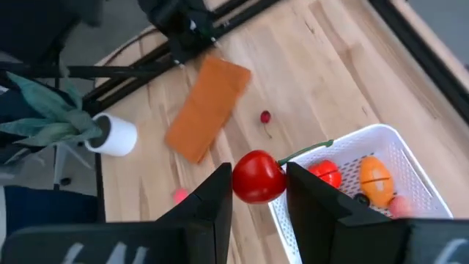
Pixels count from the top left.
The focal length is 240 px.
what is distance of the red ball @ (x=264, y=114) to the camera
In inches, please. 18.1 in
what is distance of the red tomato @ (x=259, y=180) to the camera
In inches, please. 3.8 in
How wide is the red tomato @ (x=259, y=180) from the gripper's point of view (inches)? 0.8 in
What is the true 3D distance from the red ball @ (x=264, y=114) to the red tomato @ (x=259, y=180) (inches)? 14.5 in
